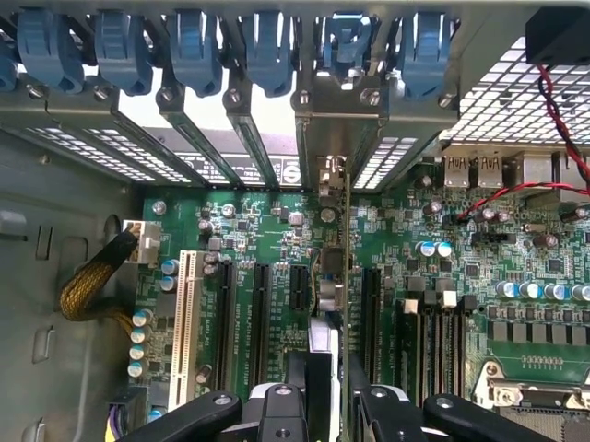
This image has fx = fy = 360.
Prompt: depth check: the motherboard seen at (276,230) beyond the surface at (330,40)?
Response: yes

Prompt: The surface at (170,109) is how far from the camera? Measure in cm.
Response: About 10.9 cm from the camera.

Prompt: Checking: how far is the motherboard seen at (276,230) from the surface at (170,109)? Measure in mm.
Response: I'd say 114 mm.

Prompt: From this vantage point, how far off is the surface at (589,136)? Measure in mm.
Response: Roughly 163 mm.

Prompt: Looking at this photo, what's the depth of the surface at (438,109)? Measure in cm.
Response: Around 10.4 cm.

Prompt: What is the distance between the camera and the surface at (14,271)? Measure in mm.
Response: Depth: 135 mm.

